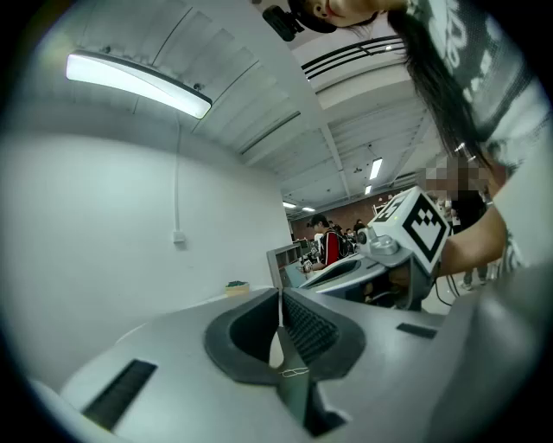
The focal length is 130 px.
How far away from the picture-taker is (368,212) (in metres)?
4.432

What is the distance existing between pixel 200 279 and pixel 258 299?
1.265 meters

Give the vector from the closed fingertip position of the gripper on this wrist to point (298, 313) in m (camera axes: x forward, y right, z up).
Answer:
(-0.028, 0.007, -0.013)

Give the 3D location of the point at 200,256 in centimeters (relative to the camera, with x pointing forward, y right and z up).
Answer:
(109.8, -73.1, -33.6)

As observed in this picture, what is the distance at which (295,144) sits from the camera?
83.99 inches

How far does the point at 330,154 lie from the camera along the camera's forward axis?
2.583 meters

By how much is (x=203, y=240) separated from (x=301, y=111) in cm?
173.0

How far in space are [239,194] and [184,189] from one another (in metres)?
0.773

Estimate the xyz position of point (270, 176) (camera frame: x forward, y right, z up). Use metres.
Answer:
(2.713, -0.148, 0.946)

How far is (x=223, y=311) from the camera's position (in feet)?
0.218

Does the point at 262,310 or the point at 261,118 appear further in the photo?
the point at 261,118

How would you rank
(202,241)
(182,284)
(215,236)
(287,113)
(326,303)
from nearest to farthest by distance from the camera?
(326,303)
(182,284)
(202,241)
(215,236)
(287,113)

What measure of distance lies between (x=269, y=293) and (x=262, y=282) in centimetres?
176.5

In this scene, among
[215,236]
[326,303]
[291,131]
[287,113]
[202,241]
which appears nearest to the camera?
[326,303]

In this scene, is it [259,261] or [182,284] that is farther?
[259,261]

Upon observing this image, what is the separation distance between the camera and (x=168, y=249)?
87.8 cm

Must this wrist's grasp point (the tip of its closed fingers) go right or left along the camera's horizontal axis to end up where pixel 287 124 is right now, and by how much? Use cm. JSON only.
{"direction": "right", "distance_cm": 12.7}

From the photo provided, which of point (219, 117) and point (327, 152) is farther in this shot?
point (327, 152)

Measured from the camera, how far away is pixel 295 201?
14.795ft

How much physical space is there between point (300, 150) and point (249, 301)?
8.860ft

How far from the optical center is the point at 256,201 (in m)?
2.059

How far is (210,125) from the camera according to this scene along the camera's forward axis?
4.347 feet

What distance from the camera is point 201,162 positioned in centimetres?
136.6

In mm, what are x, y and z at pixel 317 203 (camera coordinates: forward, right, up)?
(4611, 1449, 627)

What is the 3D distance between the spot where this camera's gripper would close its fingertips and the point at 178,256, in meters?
1.212

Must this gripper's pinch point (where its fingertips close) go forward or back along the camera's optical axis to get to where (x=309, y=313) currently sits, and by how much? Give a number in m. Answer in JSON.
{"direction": "back", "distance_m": 0.039}

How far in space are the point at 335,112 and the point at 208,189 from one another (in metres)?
1.771
